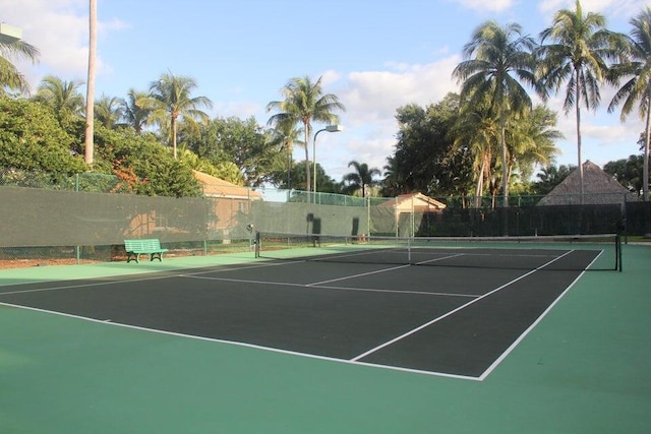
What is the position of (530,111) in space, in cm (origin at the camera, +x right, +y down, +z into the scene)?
(1333, -688, 3362)

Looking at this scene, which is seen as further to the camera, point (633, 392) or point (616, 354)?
point (616, 354)

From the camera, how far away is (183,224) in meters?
19.8

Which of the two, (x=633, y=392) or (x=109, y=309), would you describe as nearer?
(x=633, y=392)

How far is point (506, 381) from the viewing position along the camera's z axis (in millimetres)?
4574

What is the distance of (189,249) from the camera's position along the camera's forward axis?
20406mm

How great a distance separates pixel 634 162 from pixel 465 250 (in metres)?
52.8

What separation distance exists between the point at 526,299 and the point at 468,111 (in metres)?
29.2

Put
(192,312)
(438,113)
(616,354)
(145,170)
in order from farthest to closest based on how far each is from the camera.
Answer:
1. (438,113)
2. (145,170)
3. (192,312)
4. (616,354)

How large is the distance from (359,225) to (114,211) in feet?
54.6

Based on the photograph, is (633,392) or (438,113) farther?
(438,113)

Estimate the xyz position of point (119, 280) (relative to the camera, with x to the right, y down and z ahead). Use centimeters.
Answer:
(-500, 153, 1255)

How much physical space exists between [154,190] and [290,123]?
799 inches

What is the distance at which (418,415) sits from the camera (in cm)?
379

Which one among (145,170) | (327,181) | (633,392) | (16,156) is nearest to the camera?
(633,392)

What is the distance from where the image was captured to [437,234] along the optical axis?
33844 mm

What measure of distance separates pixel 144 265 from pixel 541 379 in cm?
1382

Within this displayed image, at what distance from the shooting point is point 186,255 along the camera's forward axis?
20.4 metres

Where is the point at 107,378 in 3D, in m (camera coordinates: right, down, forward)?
(-1.99, 1.47, 4.70)

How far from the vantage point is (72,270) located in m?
14.5

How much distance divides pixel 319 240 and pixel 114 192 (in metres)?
11.8

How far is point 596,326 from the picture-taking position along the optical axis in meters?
6.95

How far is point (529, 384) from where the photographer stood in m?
4.49
